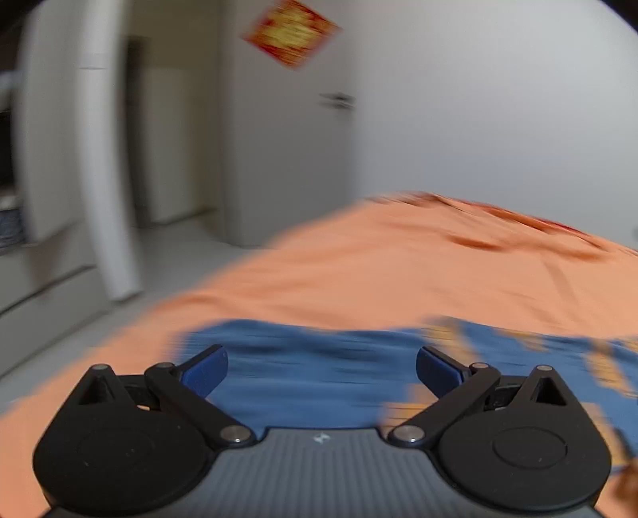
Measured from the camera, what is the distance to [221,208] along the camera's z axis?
80.94 inches

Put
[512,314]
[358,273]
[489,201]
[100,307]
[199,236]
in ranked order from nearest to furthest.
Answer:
[512,314], [358,273], [100,307], [489,201], [199,236]

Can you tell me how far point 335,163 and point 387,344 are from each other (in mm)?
1739

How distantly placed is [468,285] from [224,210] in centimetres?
197.4

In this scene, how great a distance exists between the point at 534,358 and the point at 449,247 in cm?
28.5

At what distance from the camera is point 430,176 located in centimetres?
164.0

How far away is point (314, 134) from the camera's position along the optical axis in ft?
5.678

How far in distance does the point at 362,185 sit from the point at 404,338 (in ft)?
5.709

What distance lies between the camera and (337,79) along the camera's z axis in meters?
1.560

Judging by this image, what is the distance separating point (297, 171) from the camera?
1842mm

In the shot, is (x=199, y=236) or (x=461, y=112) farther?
(x=199, y=236)

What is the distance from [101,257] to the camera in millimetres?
1173

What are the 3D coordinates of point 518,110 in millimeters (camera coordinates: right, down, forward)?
(1077, -916, 1193)

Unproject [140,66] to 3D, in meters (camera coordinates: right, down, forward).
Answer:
(-1.850, -2.095, 1.964)

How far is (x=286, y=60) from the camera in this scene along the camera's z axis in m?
1.501

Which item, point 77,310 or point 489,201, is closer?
point 77,310

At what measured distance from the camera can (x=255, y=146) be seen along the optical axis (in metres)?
1.775

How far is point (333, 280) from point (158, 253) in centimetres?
211.8

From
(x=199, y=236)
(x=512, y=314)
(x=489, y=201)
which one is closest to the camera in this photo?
(x=512, y=314)

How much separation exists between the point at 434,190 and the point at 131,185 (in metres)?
2.997

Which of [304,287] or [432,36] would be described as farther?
[432,36]

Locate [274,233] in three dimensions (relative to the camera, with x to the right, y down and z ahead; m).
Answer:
(-0.352, -0.290, 2.047)

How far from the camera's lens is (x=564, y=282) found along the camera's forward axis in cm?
36.9
